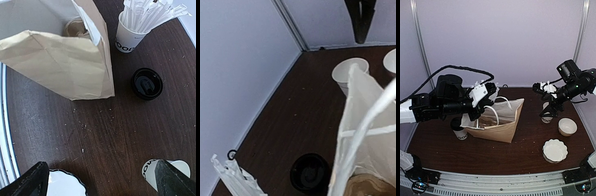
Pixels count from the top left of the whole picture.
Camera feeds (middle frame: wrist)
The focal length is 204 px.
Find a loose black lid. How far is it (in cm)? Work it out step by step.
Position in the image: (310, 171)
Edge pixels: (303, 192), (316, 153)
Apparent size = √((316 − 303)² + (192 − 153)²) = 41 px
Real size ≈ 8.9 cm
Distance = focal length × real size / apparent size = 204 × 8.9 / 41 = 44.3 cm
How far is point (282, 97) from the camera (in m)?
0.701
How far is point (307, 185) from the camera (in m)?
0.430
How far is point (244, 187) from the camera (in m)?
0.264
